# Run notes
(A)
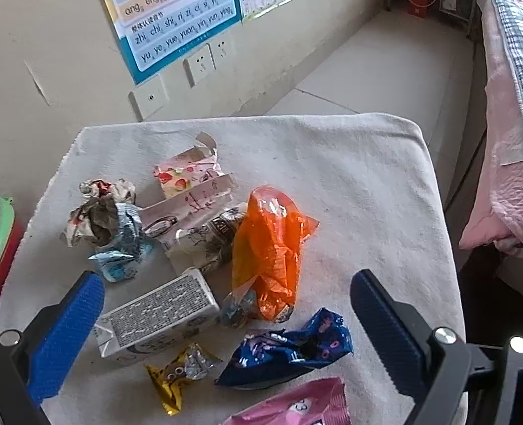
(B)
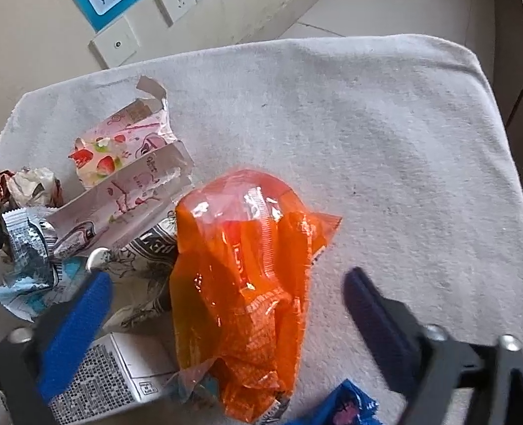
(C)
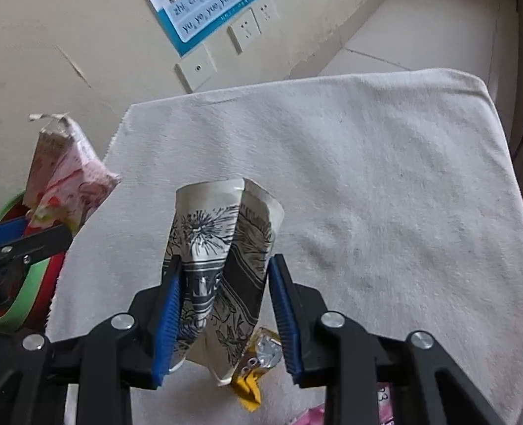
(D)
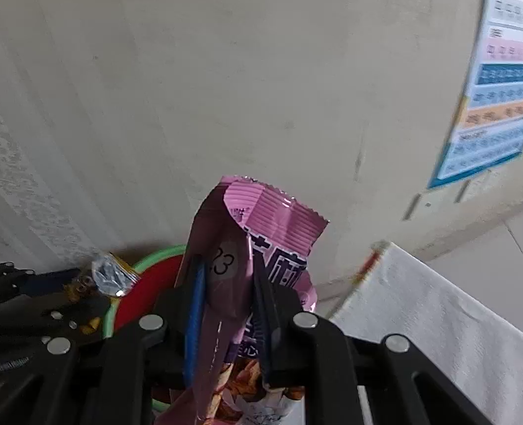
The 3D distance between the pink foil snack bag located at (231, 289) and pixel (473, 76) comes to 49.4 cm.
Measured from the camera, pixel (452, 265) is 87.1 cm away.
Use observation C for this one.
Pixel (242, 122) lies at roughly 36.9 cm from the camera.
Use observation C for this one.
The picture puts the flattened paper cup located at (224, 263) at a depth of 10.8 cm.
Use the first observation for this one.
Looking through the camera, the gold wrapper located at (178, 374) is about 21.0 cm away.
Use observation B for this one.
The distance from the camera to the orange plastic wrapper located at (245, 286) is 11.4 cm.
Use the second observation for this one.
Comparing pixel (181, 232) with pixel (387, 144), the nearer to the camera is pixel (181, 232).
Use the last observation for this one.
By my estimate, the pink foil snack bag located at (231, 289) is 10.8 cm from the camera.
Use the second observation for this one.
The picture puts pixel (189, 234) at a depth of 11.4 cm.
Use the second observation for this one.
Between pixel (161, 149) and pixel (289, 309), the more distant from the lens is pixel (161, 149).
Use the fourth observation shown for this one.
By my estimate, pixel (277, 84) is 30.8 cm from the camera.
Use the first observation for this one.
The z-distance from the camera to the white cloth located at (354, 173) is 35.7 cm.
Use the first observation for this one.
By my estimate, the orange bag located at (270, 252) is 24.7 cm from the camera.
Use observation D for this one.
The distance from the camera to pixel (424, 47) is 30.7 cm.
